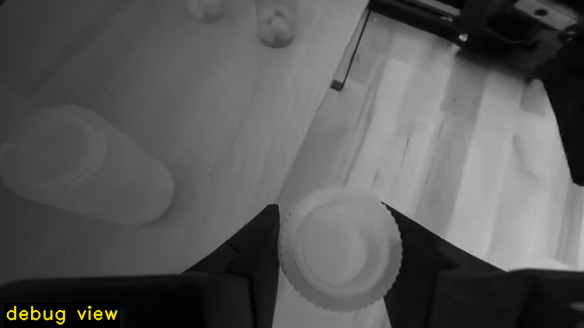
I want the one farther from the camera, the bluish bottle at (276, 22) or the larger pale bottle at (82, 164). the bluish bottle
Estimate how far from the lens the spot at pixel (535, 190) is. approx. 312 mm
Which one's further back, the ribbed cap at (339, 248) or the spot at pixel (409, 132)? the spot at pixel (409, 132)
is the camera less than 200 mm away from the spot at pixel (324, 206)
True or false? true
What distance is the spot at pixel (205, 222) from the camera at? approx. 143 mm
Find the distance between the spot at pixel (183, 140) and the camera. approx. 153 mm
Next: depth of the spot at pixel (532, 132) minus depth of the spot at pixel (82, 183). approx. 243 mm
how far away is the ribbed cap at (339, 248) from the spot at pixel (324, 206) approx. 11 mm
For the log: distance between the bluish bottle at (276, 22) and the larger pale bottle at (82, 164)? approx. 118 mm
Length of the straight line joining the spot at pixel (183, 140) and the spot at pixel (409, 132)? approx. 253 mm
